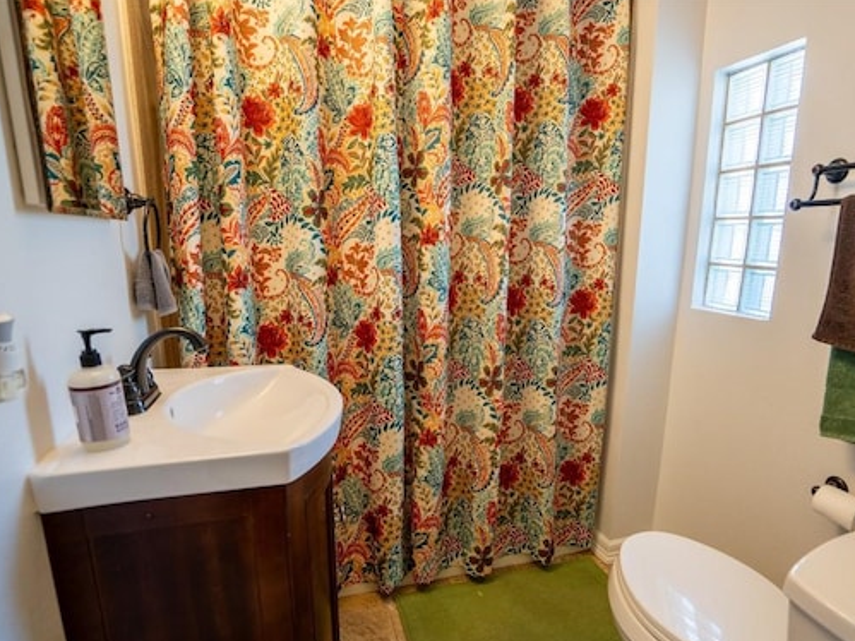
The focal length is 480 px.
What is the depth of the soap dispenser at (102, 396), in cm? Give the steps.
Edges: (83, 329), (108, 449)
Physical size ≈ 20.4 cm
Size in the image = √((108 − 83)² + (449 − 329)²) = 123 px
Depth = focal length × physical size ÷ size in the image = 480 × 20.4 ÷ 123 = 79.6 cm
